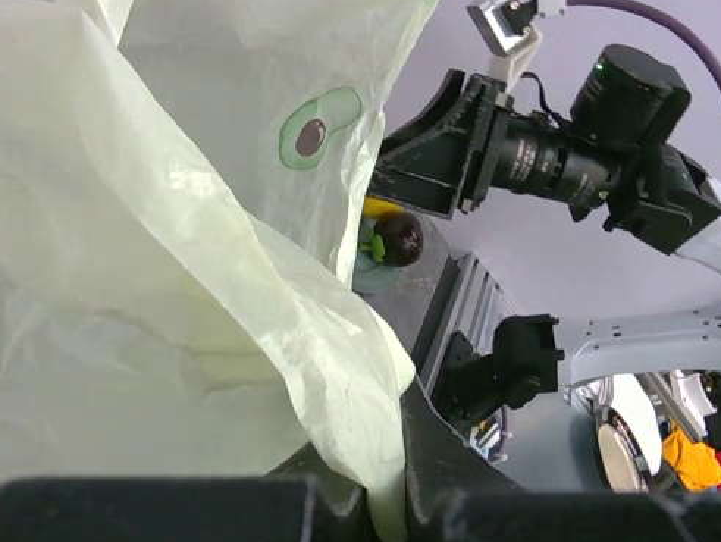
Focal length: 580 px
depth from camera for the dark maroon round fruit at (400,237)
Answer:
67.4 centimeters
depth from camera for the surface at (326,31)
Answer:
15.6 centimeters
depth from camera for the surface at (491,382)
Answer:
65.3 centimeters
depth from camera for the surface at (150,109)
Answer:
8.4 centimeters
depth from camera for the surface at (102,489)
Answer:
3.5 centimeters
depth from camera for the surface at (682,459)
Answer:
189.4 centimeters
